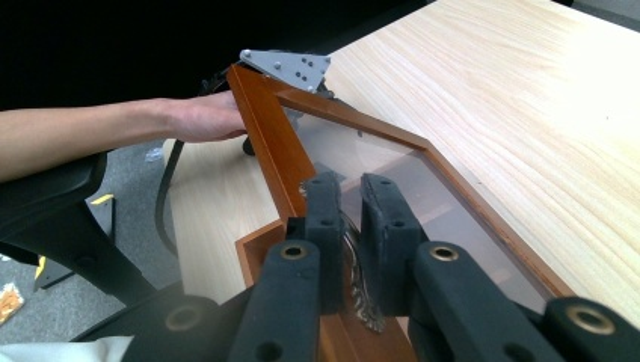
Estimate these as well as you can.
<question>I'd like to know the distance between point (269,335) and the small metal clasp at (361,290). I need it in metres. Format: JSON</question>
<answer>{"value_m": 0.051}</answer>
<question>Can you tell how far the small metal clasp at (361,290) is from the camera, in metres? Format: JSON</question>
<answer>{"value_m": 0.096}</answer>
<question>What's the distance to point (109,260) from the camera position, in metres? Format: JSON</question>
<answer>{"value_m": 0.481}</answer>
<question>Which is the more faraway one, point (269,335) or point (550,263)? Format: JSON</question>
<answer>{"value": "point (550,263)"}</answer>
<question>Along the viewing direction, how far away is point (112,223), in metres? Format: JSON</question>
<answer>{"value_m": 1.408}</answer>
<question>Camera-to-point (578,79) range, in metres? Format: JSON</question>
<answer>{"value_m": 0.373}</answer>
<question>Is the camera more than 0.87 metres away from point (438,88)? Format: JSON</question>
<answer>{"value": false}</answer>
